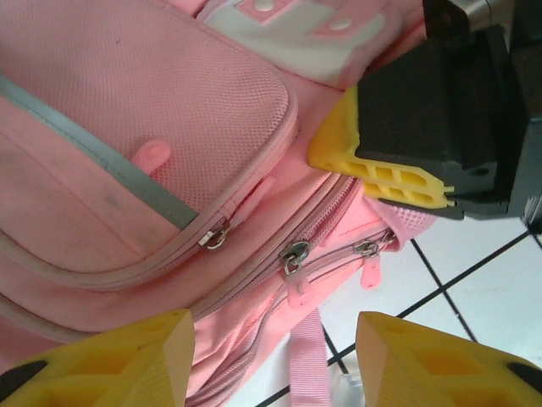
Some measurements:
Depth to the point at column 391, row 274, please. In centimeters, please. 26.1
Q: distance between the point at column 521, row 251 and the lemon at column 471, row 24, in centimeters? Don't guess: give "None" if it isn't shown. None
Locate a pink strap and estimate the distance from the camera (centimeters). Don't guess: give "None" if it isn't shown. column 306, row 365, 23.6 centimetres
Is the point at column 434, row 160 or the point at column 300, row 354 the nearer one? point at column 434, row 160
